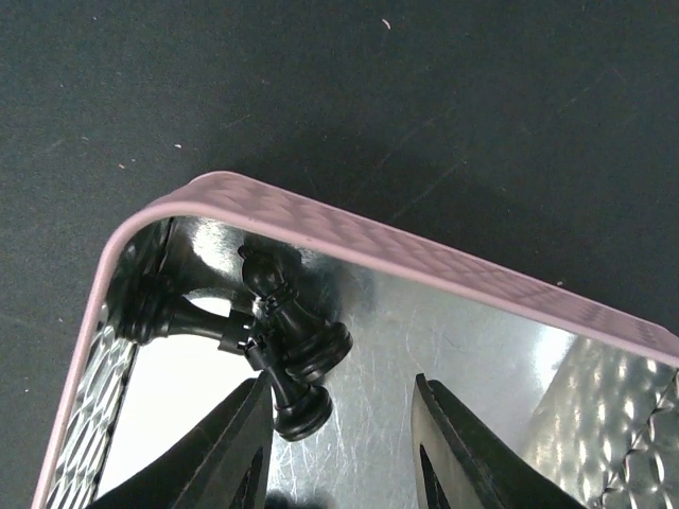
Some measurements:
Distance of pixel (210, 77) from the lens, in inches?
4.0 inches or so.
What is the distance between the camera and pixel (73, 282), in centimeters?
Somewhere near 11.0 centimeters.
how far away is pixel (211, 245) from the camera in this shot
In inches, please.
4.4 inches from the camera.
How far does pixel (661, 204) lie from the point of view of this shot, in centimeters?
It's 13.0 centimeters away.
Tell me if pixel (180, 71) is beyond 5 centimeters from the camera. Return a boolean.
True
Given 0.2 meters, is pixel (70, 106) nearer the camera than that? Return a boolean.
True
